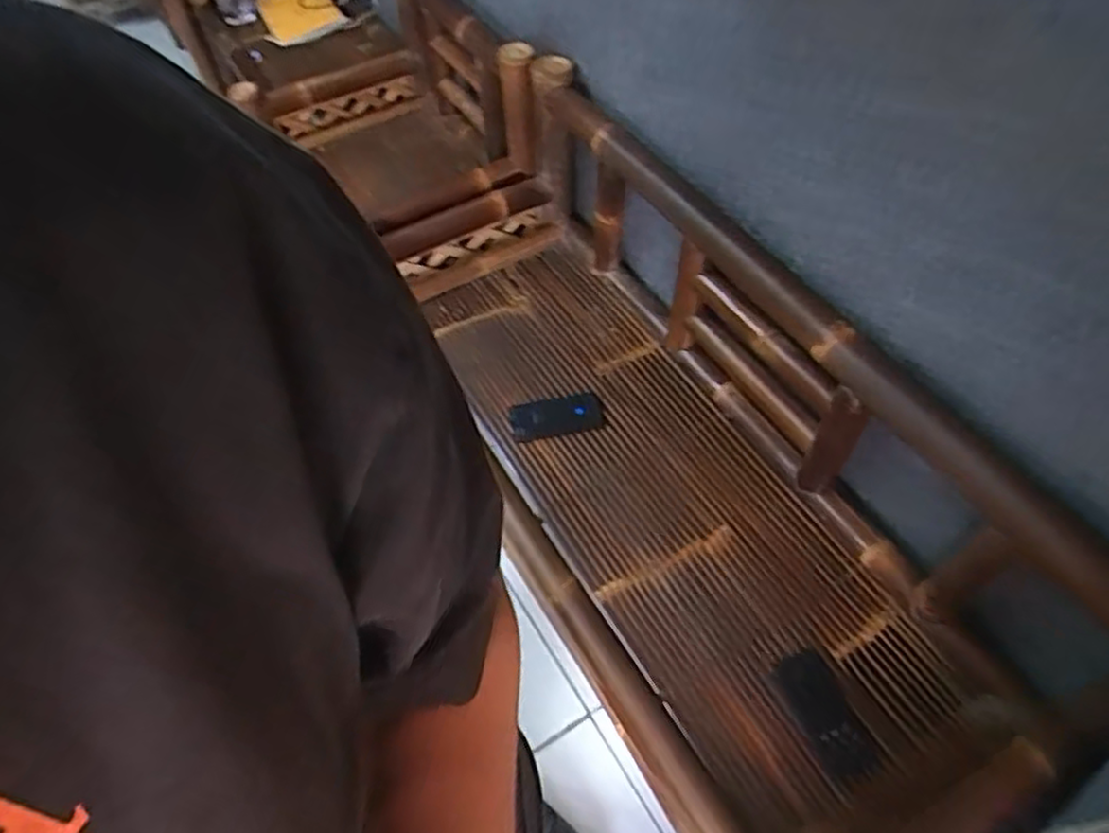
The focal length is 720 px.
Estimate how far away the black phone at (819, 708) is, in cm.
97.6
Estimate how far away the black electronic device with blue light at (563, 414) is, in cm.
128.6
